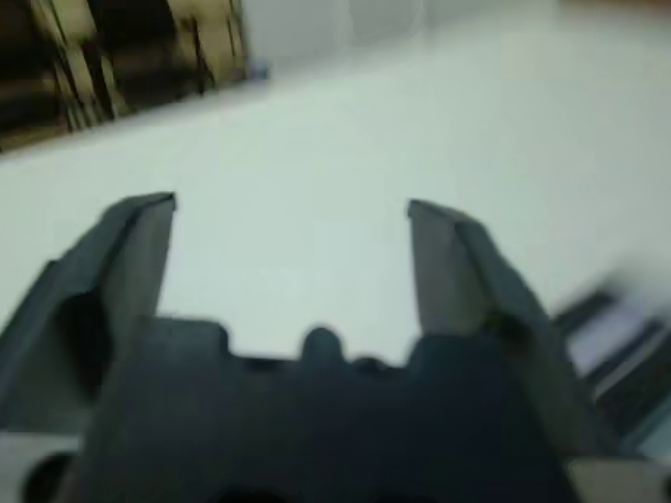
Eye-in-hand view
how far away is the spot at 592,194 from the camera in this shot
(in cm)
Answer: 35.2 centimetres
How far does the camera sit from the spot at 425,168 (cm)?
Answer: 41.3 centimetres
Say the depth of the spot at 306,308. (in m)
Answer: 0.270 metres
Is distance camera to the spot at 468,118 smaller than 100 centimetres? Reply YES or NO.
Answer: YES
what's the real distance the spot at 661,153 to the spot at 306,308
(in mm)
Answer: 346 millimetres
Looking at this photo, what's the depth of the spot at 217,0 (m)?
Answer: 2.631 metres
